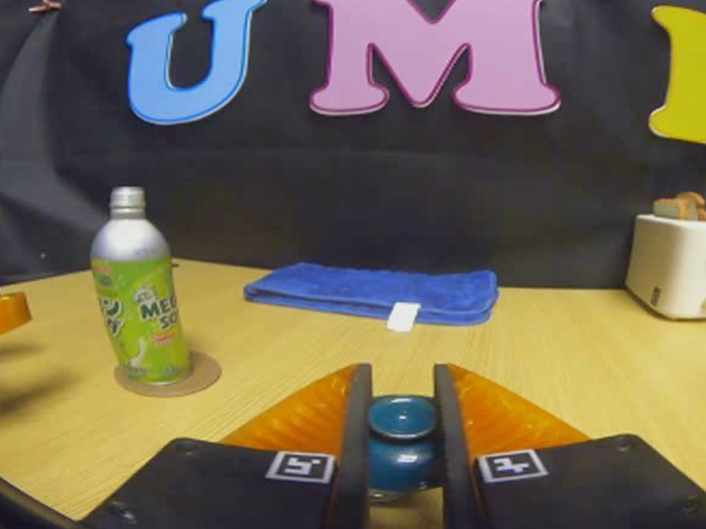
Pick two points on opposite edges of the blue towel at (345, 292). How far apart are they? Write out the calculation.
Actual span ≈ 33.7 cm
Edges: (245, 288), (495, 298)
Apparent span = √((495 - 245)² + (298 - 288)²) = 250 px
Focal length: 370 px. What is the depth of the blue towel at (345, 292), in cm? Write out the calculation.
Depth = focal length · actual span / apparent span = 370 · 33.7 / 250 = 49.9 cm
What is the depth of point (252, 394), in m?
0.233
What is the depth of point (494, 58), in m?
0.432
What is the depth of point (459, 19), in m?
0.412
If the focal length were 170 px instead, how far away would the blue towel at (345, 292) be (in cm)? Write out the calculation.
Depth = focal length · actual span / apparent span = 170 · 33.7 / 250 = 22.9 cm
